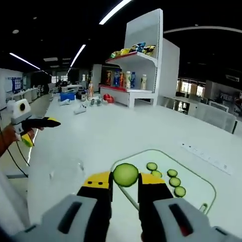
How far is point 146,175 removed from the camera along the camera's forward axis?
3.81 inches

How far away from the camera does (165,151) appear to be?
0.364 m

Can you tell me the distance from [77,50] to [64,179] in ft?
18.402

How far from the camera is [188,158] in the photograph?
32.0 centimetres

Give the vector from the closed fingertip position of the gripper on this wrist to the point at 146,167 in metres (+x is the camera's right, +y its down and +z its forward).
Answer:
(0.055, 0.078, 0.154)

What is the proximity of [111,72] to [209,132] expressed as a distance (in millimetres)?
1297

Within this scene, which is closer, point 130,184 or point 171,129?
point 130,184

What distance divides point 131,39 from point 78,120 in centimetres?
141.4

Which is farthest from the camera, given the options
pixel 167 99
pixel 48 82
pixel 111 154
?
pixel 48 82

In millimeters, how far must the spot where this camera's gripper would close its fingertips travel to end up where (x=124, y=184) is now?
32

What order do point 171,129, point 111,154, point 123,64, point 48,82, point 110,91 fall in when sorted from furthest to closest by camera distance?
point 48,82
point 123,64
point 110,91
point 171,129
point 111,154

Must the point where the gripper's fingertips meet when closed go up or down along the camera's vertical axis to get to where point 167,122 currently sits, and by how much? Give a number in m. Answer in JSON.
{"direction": "up", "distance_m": 0.044}

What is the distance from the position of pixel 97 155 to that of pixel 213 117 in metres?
1.022

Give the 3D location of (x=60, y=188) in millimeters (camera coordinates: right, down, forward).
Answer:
(-152, 164, 190)

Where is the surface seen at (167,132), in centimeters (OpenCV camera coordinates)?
(24.4, 6.0, 52.5)

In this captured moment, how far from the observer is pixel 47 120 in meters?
0.282

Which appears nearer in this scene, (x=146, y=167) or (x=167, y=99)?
(x=146, y=167)

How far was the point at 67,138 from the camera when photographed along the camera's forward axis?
40.8 cm

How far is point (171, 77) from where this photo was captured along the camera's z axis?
9.015ft

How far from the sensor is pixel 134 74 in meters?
1.239

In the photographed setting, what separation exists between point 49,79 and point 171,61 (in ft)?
21.321

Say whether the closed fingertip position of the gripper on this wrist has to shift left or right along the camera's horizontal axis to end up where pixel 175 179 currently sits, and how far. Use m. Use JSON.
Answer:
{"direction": "right", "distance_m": 0.125}

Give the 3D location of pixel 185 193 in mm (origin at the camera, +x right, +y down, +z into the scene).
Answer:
(155, 177, 179)

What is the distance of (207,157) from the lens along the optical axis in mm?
306

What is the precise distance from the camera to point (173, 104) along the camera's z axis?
3071mm

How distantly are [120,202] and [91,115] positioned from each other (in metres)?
0.594

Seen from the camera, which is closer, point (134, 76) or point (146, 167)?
point (146, 167)
